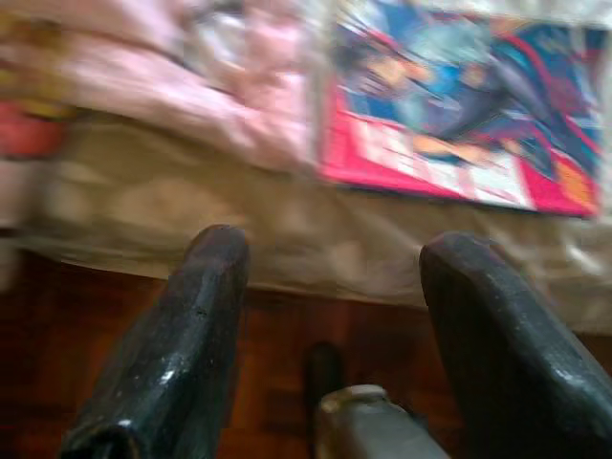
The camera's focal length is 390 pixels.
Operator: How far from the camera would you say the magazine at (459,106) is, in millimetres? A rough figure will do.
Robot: In camera coordinates, the magazine at (459,106) has a depth of 286 mm.
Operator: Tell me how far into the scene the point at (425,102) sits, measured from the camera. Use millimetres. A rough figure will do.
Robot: Along the camera's viewing axis, the point at (425,102) is 282 mm out.
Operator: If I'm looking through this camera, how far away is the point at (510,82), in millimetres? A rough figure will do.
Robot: The point at (510,82) is at a depth of 296 mm.
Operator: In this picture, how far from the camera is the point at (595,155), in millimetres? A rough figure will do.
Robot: Measured from the camera, the point at (595,155) is 303 mm away.
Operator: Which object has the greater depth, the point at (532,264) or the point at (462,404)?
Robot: When the point at (532,264) and the point at (462,404) are compared by camera distance, the farther is the point at (532,264).
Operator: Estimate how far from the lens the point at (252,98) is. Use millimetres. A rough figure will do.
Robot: The camera sees the point at (252,98) at a depth of 245 mm.
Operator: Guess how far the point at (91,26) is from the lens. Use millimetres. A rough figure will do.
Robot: The distance between the lens and the point at (91,26) is 216 mm.
